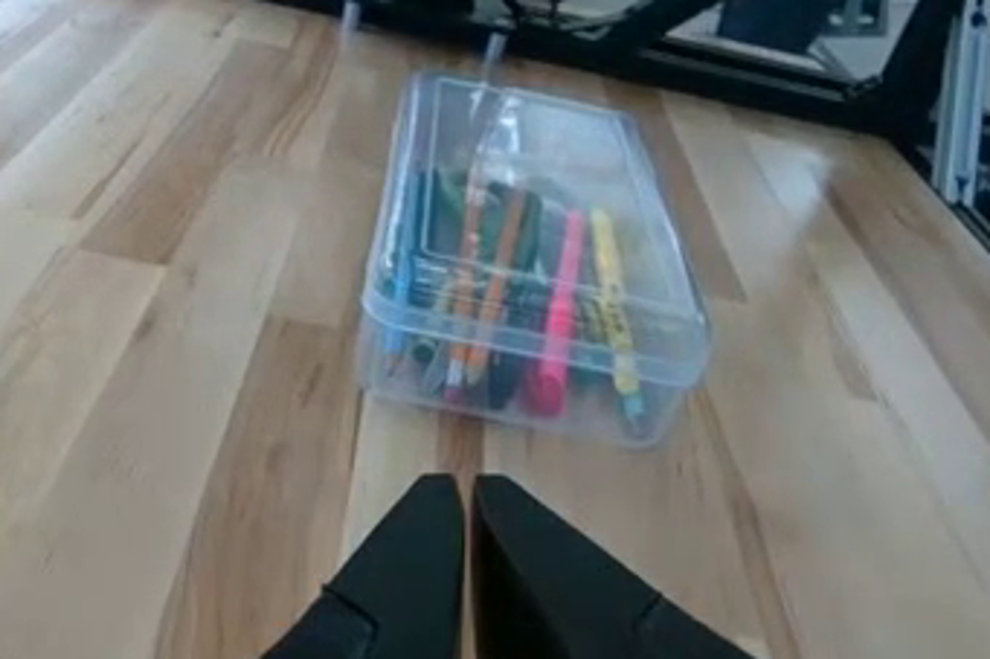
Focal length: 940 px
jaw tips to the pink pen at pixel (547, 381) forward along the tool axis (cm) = 21.2
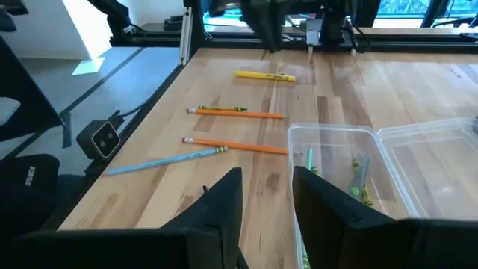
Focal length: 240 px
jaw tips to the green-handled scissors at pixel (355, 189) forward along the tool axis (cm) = 16.0
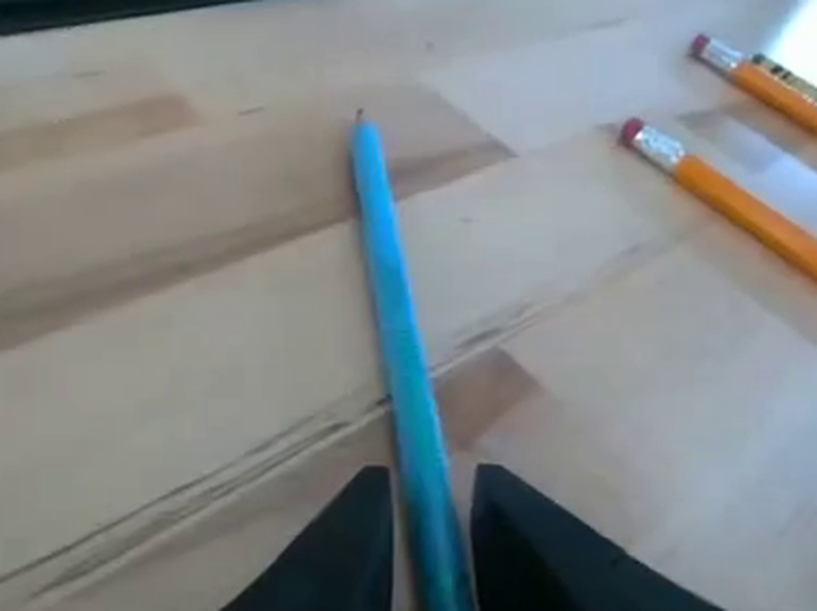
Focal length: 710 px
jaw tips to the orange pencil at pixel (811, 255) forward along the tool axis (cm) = 8.1
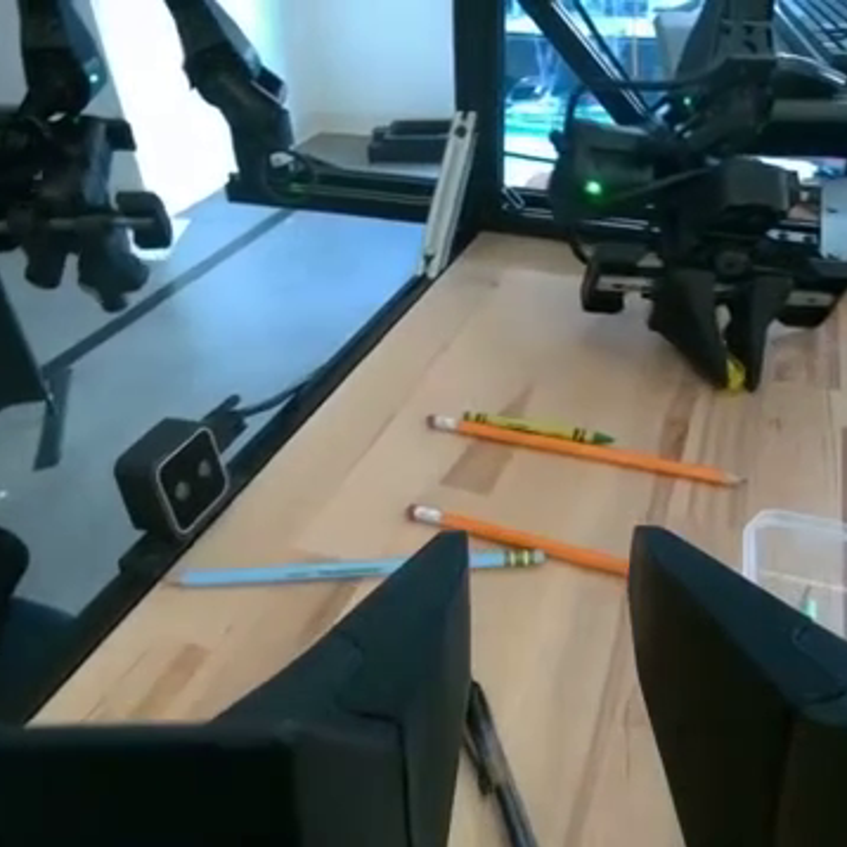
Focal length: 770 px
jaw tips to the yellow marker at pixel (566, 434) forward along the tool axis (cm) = 33.2
